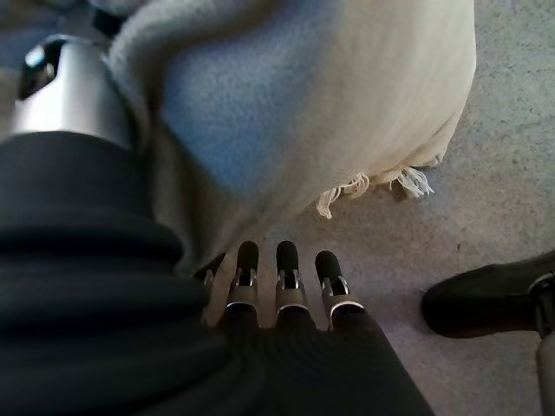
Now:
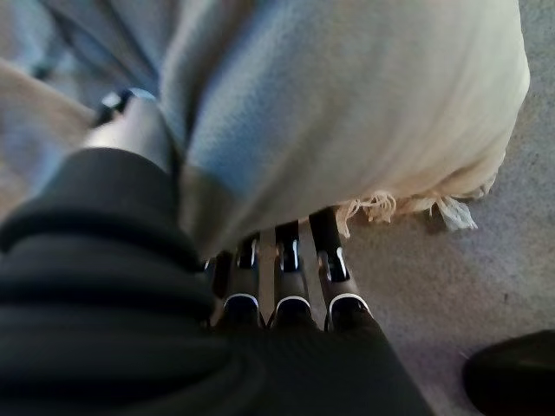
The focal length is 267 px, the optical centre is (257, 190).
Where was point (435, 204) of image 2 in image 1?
[399, 174]
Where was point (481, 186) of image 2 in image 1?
[437, 155]
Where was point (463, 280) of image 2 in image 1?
[423, 237]
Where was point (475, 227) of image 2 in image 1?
[432, 191]
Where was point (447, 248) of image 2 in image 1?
[409, 211]
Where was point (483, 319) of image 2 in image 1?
[441, 267]
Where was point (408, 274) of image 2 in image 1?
[377, 237]
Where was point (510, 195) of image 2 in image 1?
[459, 160]
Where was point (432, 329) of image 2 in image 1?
[400, 281]
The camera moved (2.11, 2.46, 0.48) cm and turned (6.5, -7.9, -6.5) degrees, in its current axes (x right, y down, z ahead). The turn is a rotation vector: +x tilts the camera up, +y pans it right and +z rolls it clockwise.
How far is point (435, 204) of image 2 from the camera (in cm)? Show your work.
Match in image 1: (399, 174)
Lens distortion: small
Corrected for the turn = (399, 174) rotated by (-6.5, 7.9, 6.5) degrees = (450, 224)
Parallax in y = 224 - 204 = 20 px
Pixels from centre = 224 - 190 = 34 px
Depth = (focal length · move down - pixels from centre · move ahead) / parallax = (267 · 2.46 - 34 · 0.48) / 20 = (656.82 - 16.32) / 20 = 640.5 / 20 = 32.0 cm
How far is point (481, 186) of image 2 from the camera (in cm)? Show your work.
Match in image 1: (437, 155)
Lens distortion: too large to triangulate
Depth by eye ≈ 28.7 cm
